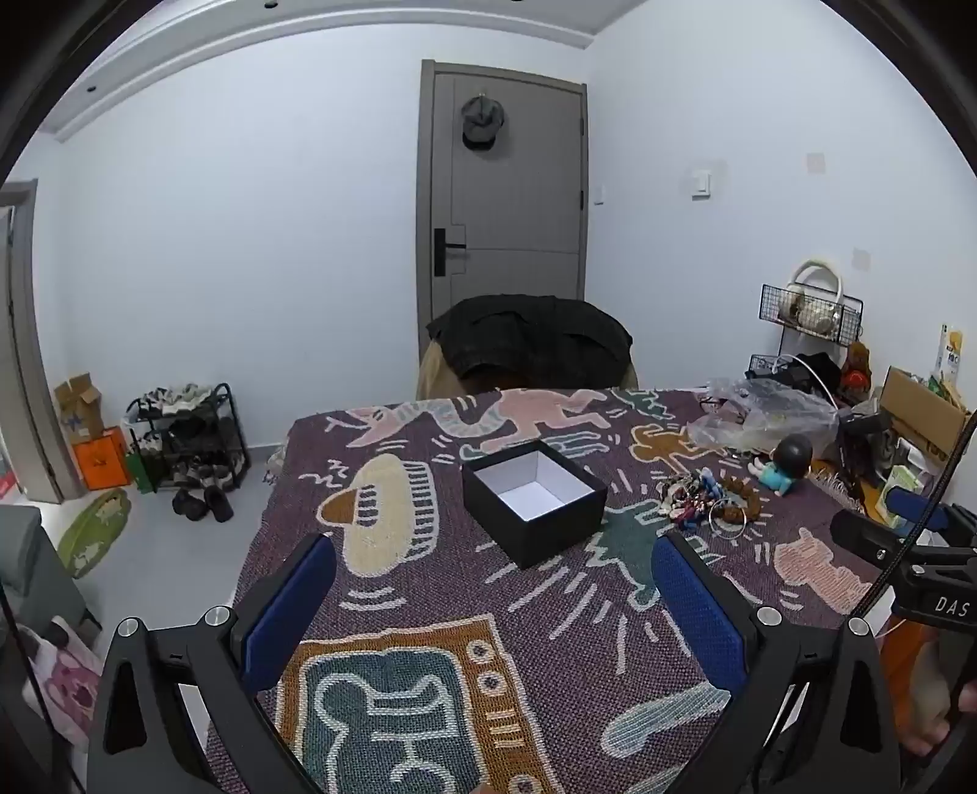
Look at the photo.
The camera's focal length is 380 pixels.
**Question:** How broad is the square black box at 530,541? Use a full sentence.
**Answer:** To fit around the square black box at 530,541, the fingers should spread 122 mm.

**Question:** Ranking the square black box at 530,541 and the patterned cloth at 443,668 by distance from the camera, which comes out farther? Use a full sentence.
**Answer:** Of the square black box at 530,541 and the patterned cloth at 443,668, the one sitting further away is the square black box.

